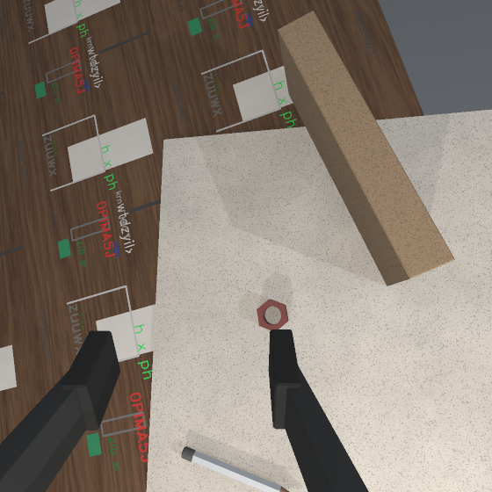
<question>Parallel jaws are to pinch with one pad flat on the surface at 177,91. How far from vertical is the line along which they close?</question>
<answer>About 0 deg</answer>
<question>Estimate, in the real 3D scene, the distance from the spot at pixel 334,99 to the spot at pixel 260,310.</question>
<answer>About 18.4 cm</answer>
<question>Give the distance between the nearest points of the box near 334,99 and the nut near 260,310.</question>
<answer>About 8.9 cm</answer>
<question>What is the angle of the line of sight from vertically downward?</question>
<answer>About 15 deg</answer>
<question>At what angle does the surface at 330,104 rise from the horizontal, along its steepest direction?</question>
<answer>About 0 deg</answer>
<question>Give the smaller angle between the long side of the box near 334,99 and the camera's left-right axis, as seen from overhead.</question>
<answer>About 67 deg</answer>
